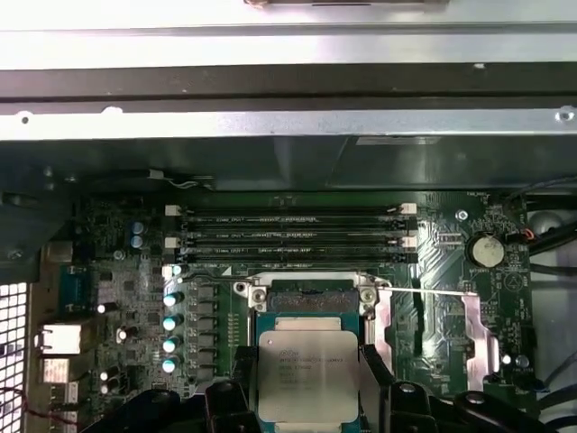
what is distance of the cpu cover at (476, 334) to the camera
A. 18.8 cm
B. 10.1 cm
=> A
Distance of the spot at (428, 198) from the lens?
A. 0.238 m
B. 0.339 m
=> A
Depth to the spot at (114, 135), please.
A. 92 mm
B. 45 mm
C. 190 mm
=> A
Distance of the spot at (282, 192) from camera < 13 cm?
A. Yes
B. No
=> B
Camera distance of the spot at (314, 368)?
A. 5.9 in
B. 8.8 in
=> A
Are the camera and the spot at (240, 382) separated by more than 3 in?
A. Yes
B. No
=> A
